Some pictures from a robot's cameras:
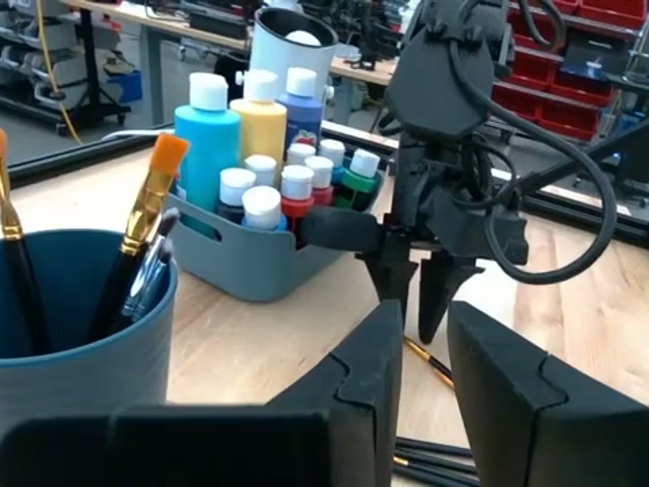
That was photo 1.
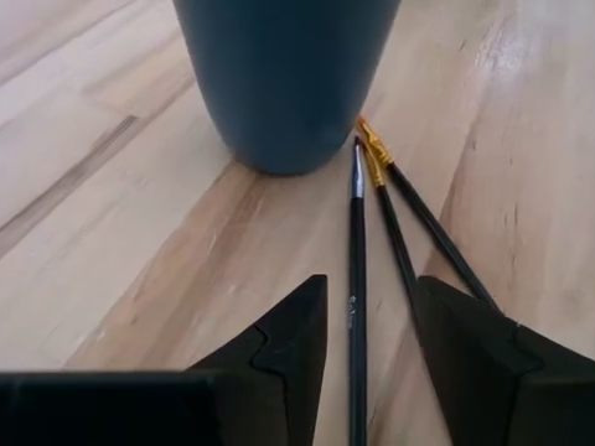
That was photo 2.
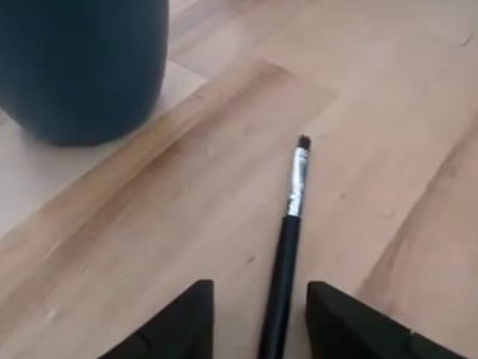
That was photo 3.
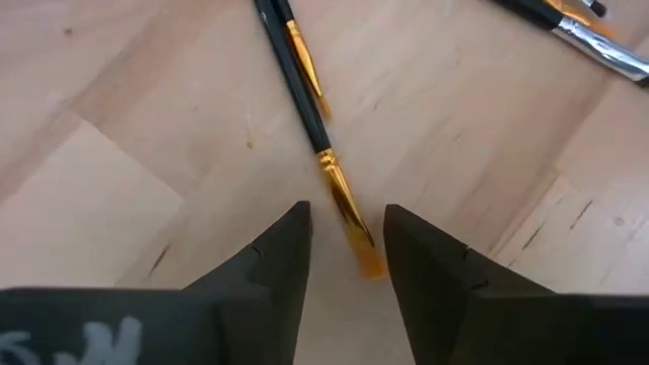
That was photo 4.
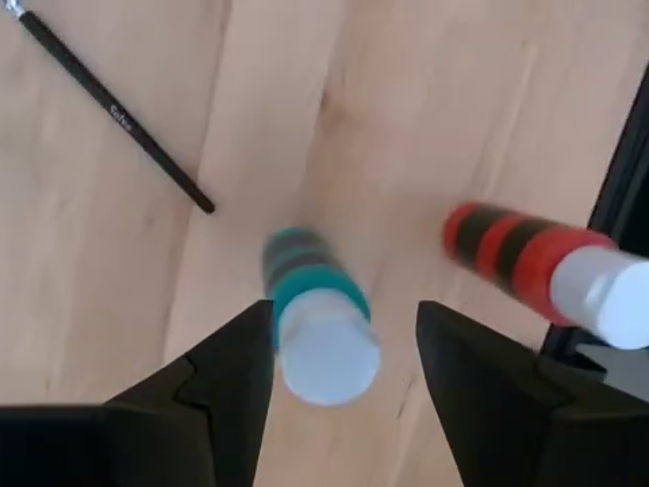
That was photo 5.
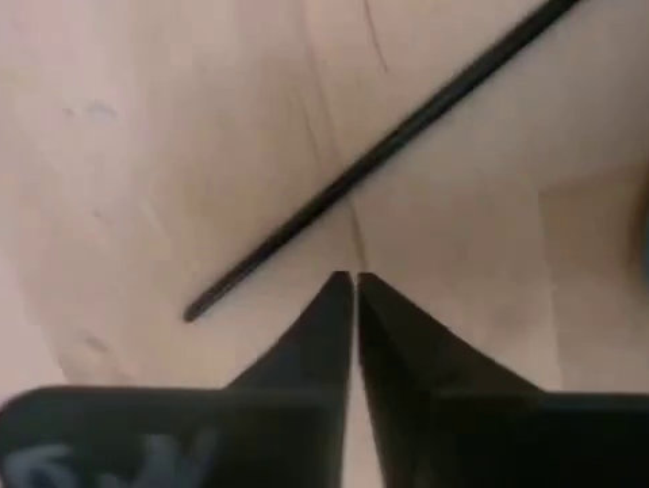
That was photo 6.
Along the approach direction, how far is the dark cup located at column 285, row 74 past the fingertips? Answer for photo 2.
It's 0.036 meters.

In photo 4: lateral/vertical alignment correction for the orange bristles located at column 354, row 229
I'd say 0.000 meters right and 0.004 meters up.

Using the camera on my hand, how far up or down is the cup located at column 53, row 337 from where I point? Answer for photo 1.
It's 0.055 meters down.

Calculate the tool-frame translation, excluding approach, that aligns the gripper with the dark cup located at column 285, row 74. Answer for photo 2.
Adjust 0.026 meters left and 0.057 meters up.

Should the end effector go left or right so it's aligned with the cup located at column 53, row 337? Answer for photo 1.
Left.

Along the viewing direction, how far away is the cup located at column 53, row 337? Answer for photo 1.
It's roughly 0.205 meters from the lens.

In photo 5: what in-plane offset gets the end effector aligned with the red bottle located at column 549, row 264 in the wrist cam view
Needs 0.070 meters right and 0.001 meters up to point at the red bottle located at column 549, row 264.

